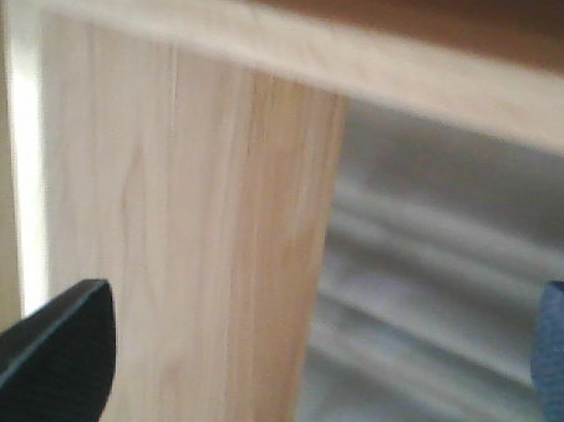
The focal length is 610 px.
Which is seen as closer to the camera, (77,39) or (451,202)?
(77,39)

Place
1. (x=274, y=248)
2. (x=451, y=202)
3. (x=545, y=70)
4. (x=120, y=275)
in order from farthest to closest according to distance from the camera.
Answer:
(x=451, y=202), (x=274, y=248), (x=120, y=275), (x=545, y=70)

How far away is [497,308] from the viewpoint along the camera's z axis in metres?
0.621

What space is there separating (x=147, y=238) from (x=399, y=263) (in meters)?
0.369

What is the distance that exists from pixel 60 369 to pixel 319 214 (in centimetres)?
44.5

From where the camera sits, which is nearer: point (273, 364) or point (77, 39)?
point (77, 39)

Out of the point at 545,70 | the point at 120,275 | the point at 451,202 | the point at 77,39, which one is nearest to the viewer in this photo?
the point at 545,70

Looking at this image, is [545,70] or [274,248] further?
[274,248]

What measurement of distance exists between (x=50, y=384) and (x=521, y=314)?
587 millimetres

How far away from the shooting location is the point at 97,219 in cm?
29.6

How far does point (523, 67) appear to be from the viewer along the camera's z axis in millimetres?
138

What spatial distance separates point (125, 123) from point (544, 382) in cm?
21.7

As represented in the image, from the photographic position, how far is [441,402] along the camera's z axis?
656 millimetres

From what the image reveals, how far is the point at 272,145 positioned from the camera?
1.382 feet

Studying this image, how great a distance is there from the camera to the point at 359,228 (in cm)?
66.4

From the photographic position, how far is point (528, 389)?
2.049 feet

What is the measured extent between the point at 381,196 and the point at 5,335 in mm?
560

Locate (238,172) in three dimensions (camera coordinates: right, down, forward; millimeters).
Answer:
(-28, -25, 393)

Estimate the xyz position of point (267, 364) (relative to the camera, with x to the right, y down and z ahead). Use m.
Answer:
(-0.012, 0.133, 0.552)

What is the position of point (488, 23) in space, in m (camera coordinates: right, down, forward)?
(0.061, -0.055, 0.175)

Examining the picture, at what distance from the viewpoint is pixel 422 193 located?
61.0cm

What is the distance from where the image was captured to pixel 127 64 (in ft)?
0.878

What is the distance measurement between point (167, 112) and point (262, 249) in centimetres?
18.6
